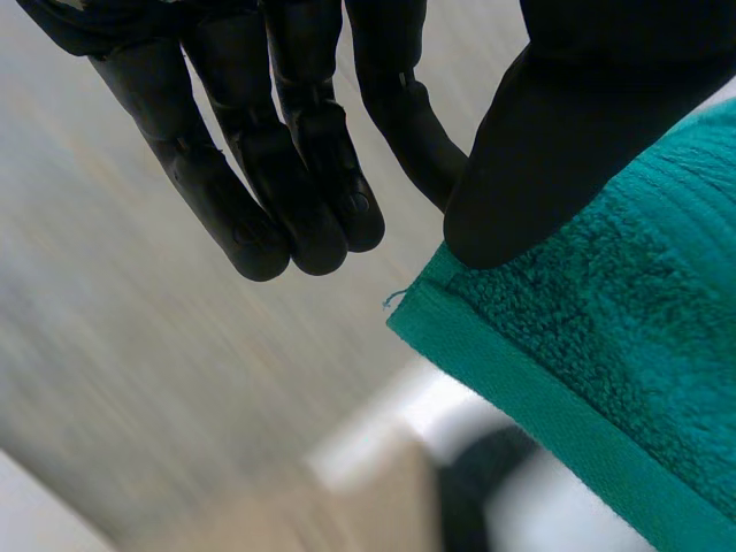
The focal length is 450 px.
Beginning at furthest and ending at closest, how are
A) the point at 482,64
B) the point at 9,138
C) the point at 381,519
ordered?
the point at 482,64 > the point at 9,138 > the point at 381,519

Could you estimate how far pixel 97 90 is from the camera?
0.47m

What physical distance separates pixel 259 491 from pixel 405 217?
0.40 metres

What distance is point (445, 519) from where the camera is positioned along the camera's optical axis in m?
0.34

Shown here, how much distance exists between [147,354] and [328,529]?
0.916 ft

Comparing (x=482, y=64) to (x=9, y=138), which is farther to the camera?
(x=482, y=64)

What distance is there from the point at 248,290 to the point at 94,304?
167 millimetres

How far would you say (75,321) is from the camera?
1.620 feet

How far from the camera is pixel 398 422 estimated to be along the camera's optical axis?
1.967 feet

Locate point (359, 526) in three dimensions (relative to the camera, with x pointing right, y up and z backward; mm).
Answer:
(-9, -219, -398)

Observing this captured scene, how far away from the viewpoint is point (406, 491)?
1.288ft

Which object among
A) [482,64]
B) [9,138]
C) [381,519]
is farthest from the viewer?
[482,64]

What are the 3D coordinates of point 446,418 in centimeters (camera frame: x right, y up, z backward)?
(9.0, -16.0, -52.3)

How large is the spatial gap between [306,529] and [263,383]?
0.19 metres

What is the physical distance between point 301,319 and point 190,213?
0.18 meters

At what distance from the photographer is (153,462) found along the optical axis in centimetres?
53.0

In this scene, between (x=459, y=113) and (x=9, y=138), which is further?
(x=459, y=113)

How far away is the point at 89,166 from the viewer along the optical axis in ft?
1.57

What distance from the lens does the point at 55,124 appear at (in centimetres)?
46.6

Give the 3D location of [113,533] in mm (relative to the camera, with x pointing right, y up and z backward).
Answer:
(-303, -300, -529)

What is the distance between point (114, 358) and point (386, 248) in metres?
0.34

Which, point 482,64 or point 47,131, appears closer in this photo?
point 47,131

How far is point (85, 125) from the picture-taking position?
473 mm
